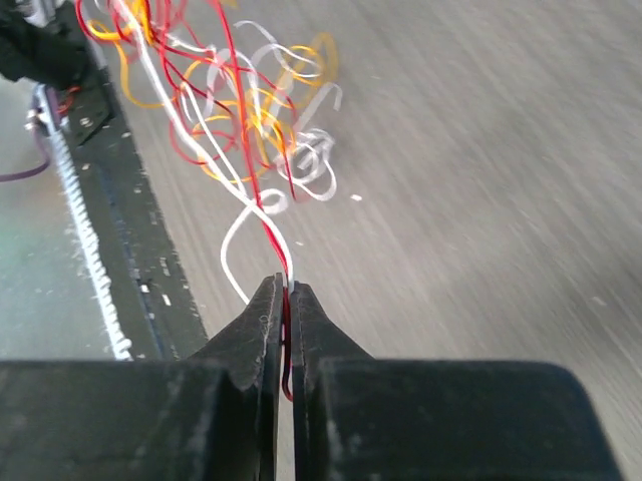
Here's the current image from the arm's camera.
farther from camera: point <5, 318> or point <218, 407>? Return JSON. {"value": "point <5, 318>"}
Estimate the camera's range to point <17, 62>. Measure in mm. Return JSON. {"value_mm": 444}
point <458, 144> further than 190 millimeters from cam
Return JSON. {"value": true}
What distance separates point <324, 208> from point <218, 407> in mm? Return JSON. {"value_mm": 325}
